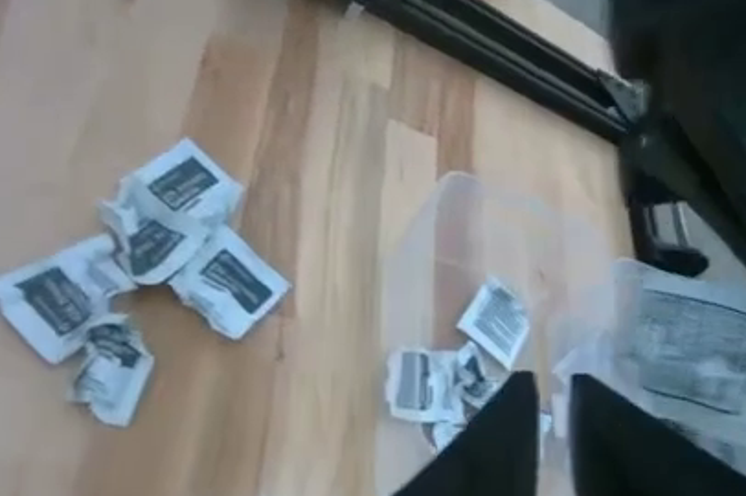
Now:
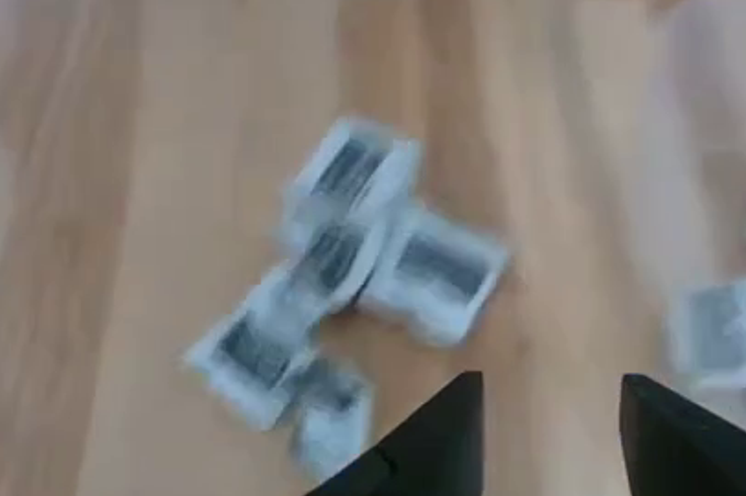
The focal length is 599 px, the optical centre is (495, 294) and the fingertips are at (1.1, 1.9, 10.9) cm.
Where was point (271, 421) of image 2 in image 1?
[59, 358]
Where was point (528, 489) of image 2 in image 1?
[256, 457]
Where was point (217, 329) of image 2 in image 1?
[22, 272]
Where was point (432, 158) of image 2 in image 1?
[247, 203]
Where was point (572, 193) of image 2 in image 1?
[348, 263]
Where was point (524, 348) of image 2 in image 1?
[282, 356]
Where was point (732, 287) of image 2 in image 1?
[433, 355]
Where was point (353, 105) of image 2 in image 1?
[198, 134]
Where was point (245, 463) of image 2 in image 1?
[21, 387]
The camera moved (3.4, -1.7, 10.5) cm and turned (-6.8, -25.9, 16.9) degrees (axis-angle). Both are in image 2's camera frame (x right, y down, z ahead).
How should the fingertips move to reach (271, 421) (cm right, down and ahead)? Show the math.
In image 1: (59, 358)
Lens distortion: small
Without the rotation = (59, 358) rotated by (6.8, 25.9, -16.9) degrees = (407, 347)
Shift in x = 407 - 271 = 136 px
Pixels from centre = 407 - 495 = -88 px
Depth = (focal length * move right - pixels from centre * move ahead) / shift = (599 * 3.4 - (-88) * 10.5) / 136 = (2036.6 - (-924)) / 136 = 2960.6 / 136 = 21.8 cm
Right of the camera = (x - centre x) * depth / focal length = (271 - 495) * 21.8 / 599 = -8.2 cm
Down from the camera = (y - centre y) * depth / focal length = (421 - 294) * 21.8 / 599 = 4.6 cm
From the fingertips = (right, down, depth) - fingertips = (-8.2, 4.6, 21.8) - (1.1, 1.9, 10.9) = (-9.3, 2.7, 10.9) cm
Between the fingers? no
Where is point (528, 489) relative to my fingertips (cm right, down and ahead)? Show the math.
In image 1: (256, 457)
Lens distortion: small
Without the rotation = (256, 457) rotated by (6.8, 25.9, -16.9) degrees = (580, 395)
Shift in y = 395 - 489 = -94 px
Pixels from centre = 395 - 294 = 101 px
Depth = (focal length * move down - pixels from centre * move ahead) / shift = (599 * (-1.7) - 101 * 10.5) / (-94) = (-1018.3 - 1060.5) / (-94) = -2078.8 / (-94) = 22.1 cm
Right of the camera = (x - centre x) * depth / focal length = (528 - 495) * 22.1 / 599 = 1.2 cm
Down from the camera = (y - centre y) * depth / focal length = (489 - 294) * 22.1 / 599 = 7.2 cm
From the fingertips = (right, down, depth) - fingertips = (1.2, 7.2, 22.1) - (1.1, 1.9, 10.9) = (0.1, 5.3, 11.2) cm
Between the fingers? no
